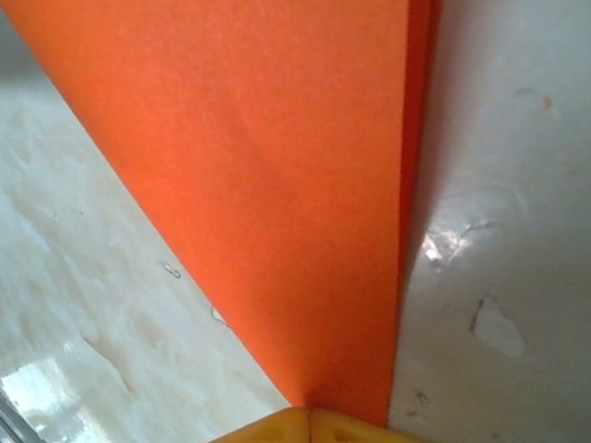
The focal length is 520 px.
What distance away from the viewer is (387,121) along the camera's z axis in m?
0.06

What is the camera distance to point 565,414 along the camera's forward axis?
0.197ft

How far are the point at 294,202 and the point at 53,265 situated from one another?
0.11 metres

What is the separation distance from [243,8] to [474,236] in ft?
0.14

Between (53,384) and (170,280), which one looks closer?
(170,280)

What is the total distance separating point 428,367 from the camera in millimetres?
71

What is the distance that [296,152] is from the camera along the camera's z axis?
0.07m

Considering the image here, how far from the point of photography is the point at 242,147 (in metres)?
0.08

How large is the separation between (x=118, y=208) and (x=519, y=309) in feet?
0.29

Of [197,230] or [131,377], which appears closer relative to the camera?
[197,230]

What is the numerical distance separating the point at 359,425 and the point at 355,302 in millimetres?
22

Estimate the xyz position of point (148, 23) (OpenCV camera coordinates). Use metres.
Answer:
(-0.023, -0.031, 0.082)

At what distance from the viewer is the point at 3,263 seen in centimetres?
18.2

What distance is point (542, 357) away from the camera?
0.06 meters

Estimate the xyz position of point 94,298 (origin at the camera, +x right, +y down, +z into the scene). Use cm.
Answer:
(-5.4, 2.1, 14.0)

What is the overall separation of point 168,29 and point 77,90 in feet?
0.12

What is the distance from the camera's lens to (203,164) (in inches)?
3.34

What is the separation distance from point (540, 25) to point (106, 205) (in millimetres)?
97

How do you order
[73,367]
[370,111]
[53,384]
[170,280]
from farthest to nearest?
[53,384], [73,367], [170,280], [370,111]

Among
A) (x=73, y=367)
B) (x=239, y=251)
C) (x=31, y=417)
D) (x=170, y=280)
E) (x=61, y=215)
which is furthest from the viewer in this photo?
(x=31, y=417)

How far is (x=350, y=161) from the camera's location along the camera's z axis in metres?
0.07

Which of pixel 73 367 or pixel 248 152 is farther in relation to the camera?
pixel 73 367

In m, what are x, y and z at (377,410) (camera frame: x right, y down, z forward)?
(0.013, 0.029, 0.079)
